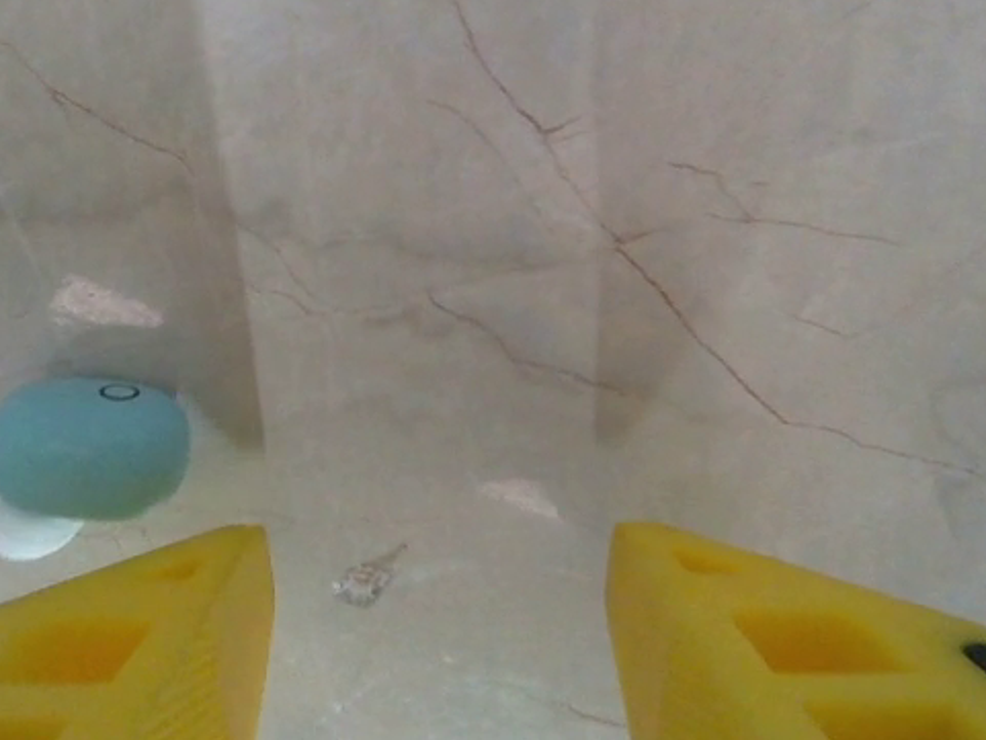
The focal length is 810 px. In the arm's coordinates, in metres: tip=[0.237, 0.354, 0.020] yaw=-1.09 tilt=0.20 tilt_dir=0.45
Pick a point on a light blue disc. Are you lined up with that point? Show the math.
Light blue disc: pixel (76, 445)
Going straight down, the gripper lands at: (437, 531)
Offset right in the image: about -0.038 m
Offset up in the image: about 0.018 m
Image right, in the arm's axes = (cos(yaw), sin(yaw)) = (cos(-1.09), sin(-1.09)) = (0.462, -0.887)
Image up, in the arm's axes = (-sin(yaw), cos(yaw)) = (0.887, 0.462)
Move = offset right * image right + offset up * image up = -0.038 * (0.462, -0.887) + 0.018 * (0.887, 0.462) = (-0.002, 0.042) m
New position = tip + move = (0.237, 0.354) + (-0.002, 0.042) = (0.235, 0.396) m
Length of the move = sqrt((-0.002)^2 + 0.042^2) = 0.042 m
Lined up (within 0.02 m)? 0.042 >= 0.02, so no
